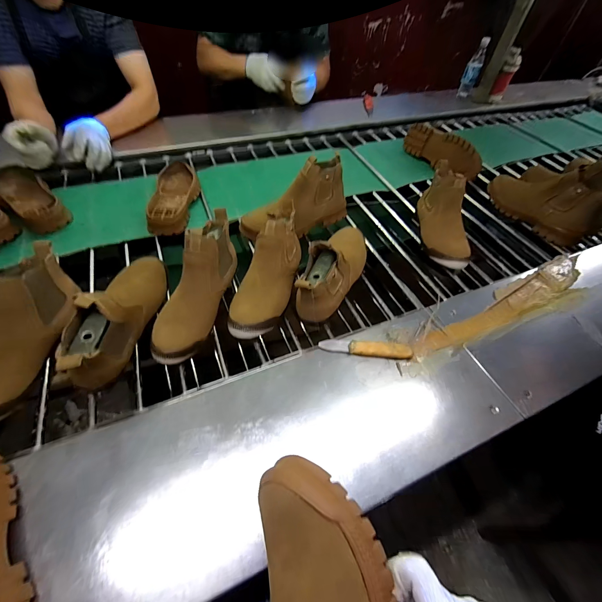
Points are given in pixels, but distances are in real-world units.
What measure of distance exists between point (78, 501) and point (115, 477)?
44 mm

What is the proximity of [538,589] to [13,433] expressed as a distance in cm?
147.1

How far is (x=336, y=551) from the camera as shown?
0.27m

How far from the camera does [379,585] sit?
10.48 inches

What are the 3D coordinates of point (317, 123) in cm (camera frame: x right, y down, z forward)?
(6.6, -69.3, 114.5)

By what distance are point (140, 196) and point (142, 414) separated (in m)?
0.63

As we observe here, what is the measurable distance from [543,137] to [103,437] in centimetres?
184.7

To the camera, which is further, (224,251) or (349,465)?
(224,251)

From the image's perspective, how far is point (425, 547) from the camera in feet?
2.96

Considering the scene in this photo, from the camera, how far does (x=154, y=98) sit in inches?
39.52

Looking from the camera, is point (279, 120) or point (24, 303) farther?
point (279, 120)

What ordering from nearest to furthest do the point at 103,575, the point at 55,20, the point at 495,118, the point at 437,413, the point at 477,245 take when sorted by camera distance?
the point at 103,575 → the point at 437,413 → the point at 477,245 → the point at 55,20 → the point at 495,118

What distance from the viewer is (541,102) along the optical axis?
54.43 inches

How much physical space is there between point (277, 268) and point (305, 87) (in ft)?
2.97

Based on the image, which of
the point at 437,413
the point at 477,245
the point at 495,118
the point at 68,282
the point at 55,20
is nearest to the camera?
the point at 437,413

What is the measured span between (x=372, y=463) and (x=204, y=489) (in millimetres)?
227

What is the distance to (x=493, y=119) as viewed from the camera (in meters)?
1.32

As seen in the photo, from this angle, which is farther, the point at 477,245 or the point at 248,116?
the point at 248,116

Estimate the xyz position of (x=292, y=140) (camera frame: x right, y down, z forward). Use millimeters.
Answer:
(-30, -577, 1058)

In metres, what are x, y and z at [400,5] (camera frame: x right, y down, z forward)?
(0.689, -2.048, 2.041)

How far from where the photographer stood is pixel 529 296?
623 mm

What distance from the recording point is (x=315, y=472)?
0.32 metres

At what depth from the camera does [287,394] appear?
0.47 meters
